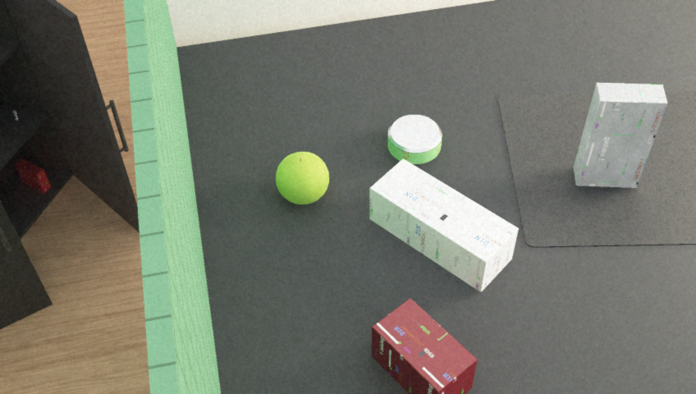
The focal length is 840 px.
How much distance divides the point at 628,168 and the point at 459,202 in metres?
0.28

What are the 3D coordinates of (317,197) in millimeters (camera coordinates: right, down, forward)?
(-46, 1, 1246)

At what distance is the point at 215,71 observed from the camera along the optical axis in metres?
1.48

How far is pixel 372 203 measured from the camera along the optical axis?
48.07 inches

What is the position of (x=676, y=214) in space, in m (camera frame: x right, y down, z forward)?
(0.488, 0.026, 1.247)

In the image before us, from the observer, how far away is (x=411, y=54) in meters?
1.50

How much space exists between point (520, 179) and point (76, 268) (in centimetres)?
135.5

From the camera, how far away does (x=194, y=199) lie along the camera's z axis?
4.108 feet

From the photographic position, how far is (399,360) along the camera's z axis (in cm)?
103.2

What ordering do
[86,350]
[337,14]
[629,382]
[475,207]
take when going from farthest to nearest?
[86,350]
[337,14]
[475,207]
[629,382]

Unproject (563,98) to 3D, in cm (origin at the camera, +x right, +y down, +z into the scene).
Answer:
(36.4, -16.7, 141.7)

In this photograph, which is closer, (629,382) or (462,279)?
(629,382)

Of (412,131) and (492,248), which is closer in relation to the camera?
(492,248)

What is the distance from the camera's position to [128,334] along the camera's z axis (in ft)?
6.80

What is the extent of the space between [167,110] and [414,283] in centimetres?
42.3

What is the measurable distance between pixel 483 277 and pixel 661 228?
0.974ft

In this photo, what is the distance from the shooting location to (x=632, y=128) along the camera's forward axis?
1189 millimetres

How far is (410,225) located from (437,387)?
0.27 metres

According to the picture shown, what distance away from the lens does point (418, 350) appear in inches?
40.25

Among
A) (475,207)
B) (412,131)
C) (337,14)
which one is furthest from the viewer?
(337,14)

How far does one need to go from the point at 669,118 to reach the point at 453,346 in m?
0.62

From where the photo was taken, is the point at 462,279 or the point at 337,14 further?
the point at 337,14

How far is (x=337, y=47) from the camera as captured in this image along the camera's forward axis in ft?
4.98
